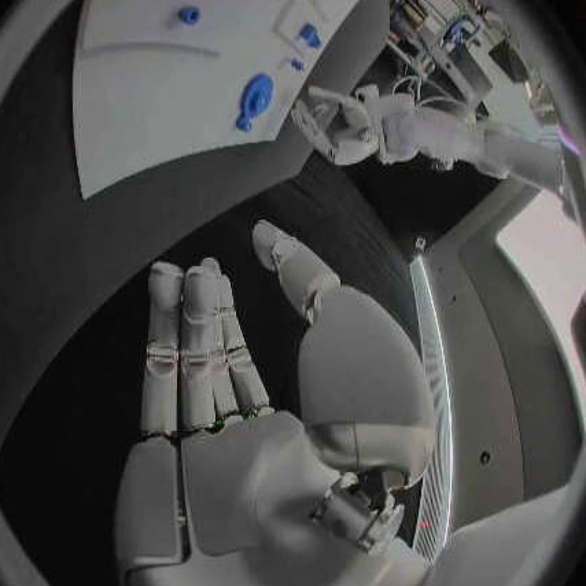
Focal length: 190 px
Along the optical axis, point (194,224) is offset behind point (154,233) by 0.098 m.
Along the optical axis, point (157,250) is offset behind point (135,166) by 0.144 m.
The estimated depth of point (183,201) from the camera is 0.266 m.
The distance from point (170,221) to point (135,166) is 0.139 m.
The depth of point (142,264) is 0.257 m.
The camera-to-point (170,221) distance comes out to 0.270 m.
